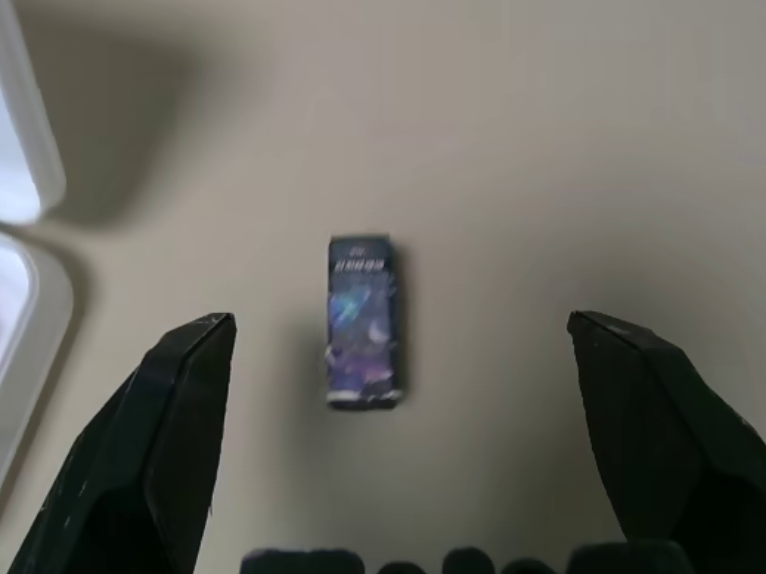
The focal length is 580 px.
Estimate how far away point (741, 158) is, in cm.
15.4
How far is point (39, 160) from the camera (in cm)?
13.1
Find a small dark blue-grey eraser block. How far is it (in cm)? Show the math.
Location: (366, 320)
Edge pixels: (365, 235), (365, 409)
Apparent size = 409 - 235 = 174 px
Actual size: about 4.4 cm
Depth = focal length * actual size / apparent size = 580 * 4.4 / 174 = 14.7 cm
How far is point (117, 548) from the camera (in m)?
0.076
